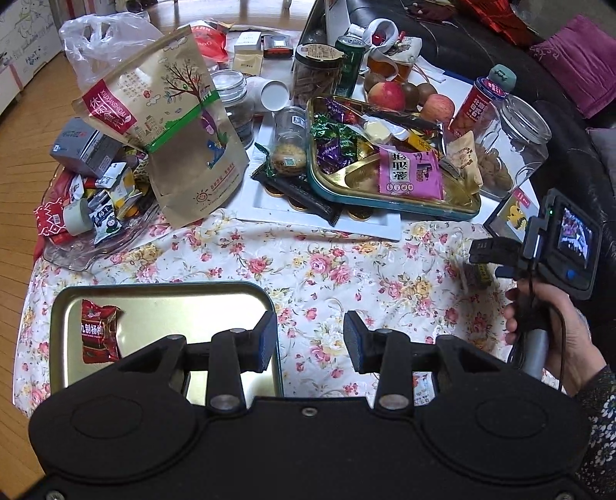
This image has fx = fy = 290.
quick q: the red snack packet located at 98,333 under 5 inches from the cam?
No.

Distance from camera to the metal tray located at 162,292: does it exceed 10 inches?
Yes.

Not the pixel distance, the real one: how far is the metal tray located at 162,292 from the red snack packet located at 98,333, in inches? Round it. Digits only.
4

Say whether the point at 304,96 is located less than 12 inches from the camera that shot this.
No.

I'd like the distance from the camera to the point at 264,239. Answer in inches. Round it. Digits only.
14

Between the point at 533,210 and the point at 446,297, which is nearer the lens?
point at 446,297

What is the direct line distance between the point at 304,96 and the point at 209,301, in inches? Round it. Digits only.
14

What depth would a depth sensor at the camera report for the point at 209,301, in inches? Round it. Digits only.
13

